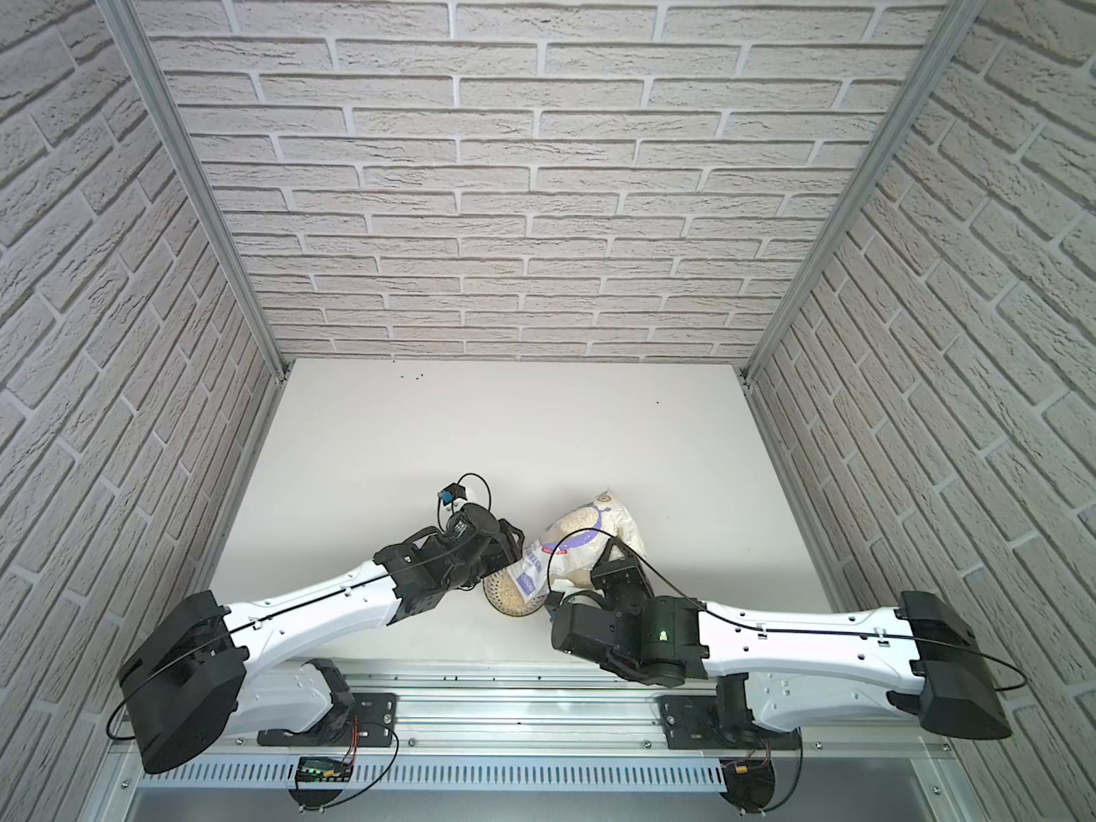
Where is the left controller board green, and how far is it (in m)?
(309, 769), 0.733 m
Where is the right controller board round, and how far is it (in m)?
(750, 783), 0.703 m
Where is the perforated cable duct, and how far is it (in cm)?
(275, 773), 71.2 cm
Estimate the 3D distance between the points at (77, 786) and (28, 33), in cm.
94.9
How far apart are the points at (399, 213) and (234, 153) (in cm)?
29.6
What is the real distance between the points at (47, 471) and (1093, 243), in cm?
123.6
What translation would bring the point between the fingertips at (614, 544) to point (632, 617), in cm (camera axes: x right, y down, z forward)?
-2.3, 4.0, -17.8
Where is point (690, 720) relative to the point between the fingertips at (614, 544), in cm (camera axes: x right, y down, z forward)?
11.1, 26.2, -1.3
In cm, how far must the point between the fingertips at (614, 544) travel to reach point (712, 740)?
31.6
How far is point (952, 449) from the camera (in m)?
0.721
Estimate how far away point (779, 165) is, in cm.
88.4
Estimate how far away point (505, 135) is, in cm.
84.5
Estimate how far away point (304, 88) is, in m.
0.791
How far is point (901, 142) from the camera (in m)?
0.820
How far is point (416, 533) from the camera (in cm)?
65.3
